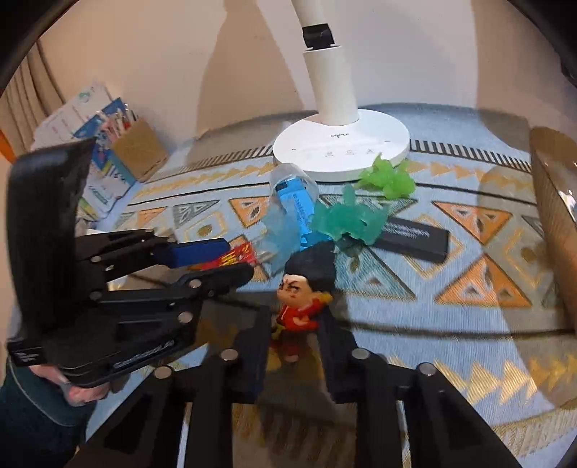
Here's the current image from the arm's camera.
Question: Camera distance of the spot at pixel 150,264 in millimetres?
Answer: ~137 mm

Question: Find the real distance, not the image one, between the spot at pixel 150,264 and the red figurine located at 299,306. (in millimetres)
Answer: ~109 mm

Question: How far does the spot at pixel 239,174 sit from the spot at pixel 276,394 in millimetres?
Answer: ~237 mm

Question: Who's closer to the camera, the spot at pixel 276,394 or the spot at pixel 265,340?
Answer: the spot at pixel 265,340

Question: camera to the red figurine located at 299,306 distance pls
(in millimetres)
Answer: ~113 mm

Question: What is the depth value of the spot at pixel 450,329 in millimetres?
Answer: ~101 mm

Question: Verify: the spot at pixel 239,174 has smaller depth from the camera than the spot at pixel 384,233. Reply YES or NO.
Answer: NO

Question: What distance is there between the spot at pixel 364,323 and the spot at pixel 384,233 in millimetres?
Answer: ~60 mm

